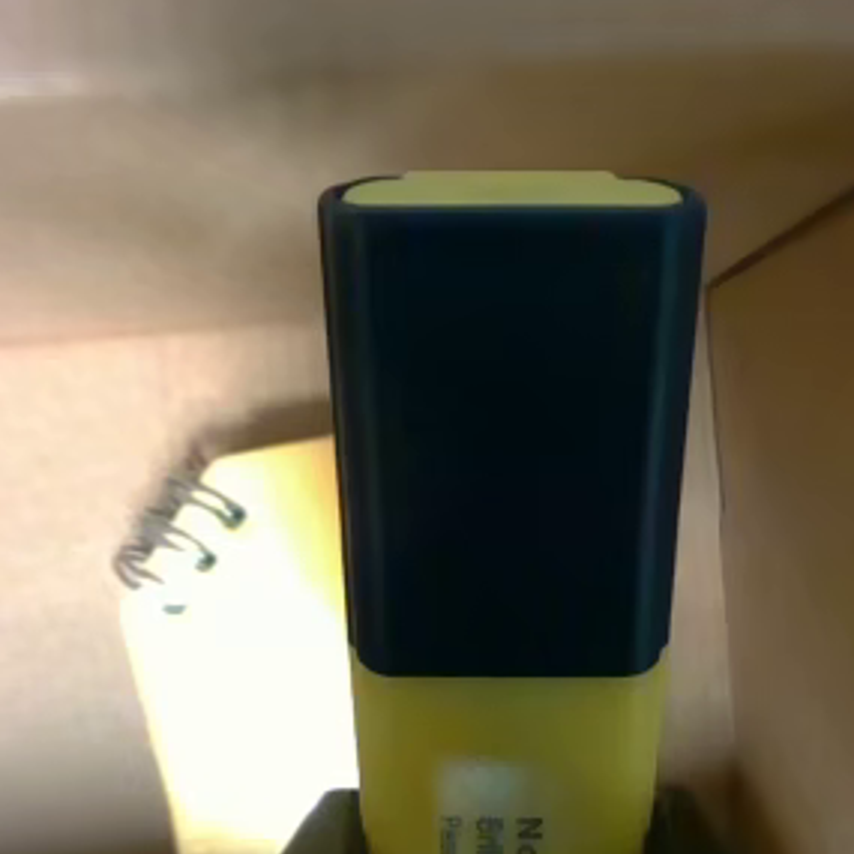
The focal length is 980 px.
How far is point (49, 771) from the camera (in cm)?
17.0
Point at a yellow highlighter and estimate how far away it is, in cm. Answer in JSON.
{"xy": [513, 277], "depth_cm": 6.1}
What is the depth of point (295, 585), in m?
0.155
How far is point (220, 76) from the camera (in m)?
0.076
